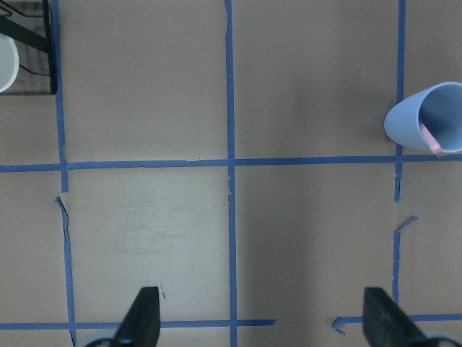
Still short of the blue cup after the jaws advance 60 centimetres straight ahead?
No
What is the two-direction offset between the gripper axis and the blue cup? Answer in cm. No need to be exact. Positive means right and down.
[25, -11]
